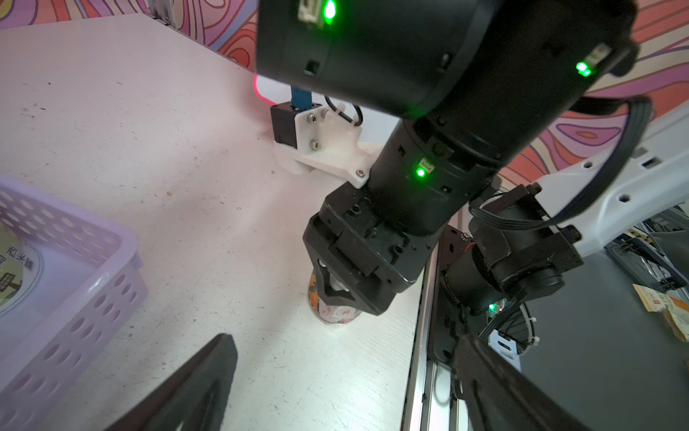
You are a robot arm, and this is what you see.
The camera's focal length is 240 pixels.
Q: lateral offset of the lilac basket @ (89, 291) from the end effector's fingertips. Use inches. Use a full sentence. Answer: The side-to-side move that centers the gripper on the lilac basket @ (89, 291) is 5.7 inches left.
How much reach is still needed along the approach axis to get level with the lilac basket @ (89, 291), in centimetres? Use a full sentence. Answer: The gripper's remaining advance to be level with the lilac basket @ (89, 291) is 4.0 centimetres.
